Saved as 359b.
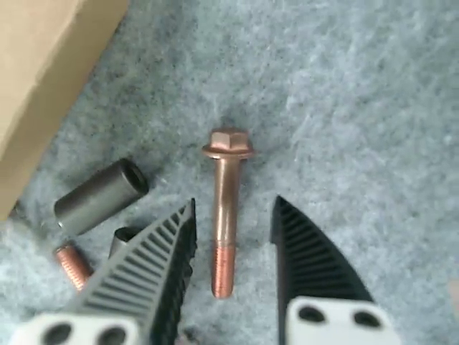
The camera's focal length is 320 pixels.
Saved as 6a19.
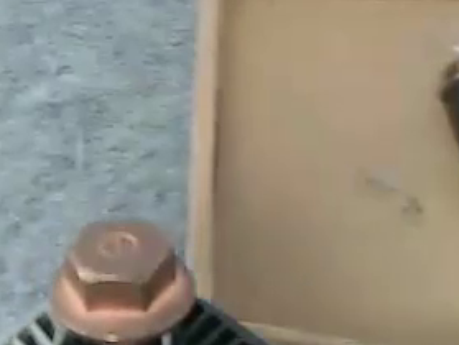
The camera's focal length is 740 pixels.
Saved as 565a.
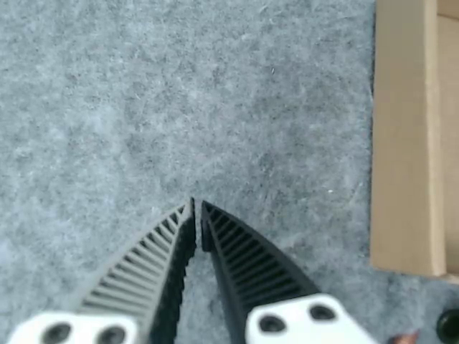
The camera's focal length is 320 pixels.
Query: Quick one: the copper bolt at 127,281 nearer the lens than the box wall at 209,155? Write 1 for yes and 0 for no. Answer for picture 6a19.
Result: 1
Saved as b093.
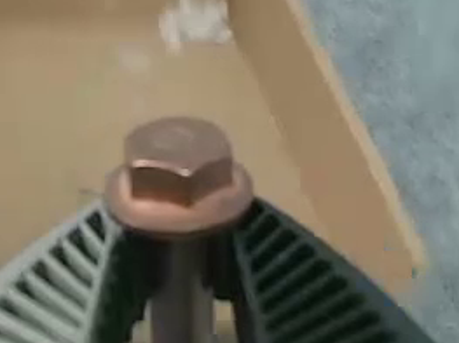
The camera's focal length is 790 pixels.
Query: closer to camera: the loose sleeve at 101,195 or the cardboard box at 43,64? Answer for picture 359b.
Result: The cardboard box.
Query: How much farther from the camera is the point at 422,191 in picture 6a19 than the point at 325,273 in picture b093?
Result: 136 mm.
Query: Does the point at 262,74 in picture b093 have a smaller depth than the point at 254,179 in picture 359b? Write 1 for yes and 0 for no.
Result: 0
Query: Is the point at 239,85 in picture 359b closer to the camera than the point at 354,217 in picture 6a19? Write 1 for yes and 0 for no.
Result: 1
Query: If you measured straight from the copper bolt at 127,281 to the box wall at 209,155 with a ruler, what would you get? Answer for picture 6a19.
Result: 96 mm.
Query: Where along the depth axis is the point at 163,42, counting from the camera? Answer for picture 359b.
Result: 127 mm.
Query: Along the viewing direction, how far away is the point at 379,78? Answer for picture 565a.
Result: 171 mm.
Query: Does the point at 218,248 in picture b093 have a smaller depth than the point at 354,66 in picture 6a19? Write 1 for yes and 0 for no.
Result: 1
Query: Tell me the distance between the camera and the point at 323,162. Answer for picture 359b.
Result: 134 mm.
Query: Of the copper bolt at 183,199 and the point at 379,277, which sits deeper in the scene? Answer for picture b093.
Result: The point at 379,277.
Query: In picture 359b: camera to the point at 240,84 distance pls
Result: 129 mm.
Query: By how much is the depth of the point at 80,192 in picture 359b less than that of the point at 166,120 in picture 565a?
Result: 35 mm.
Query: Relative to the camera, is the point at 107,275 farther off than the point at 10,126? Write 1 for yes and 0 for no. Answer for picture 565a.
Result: 0
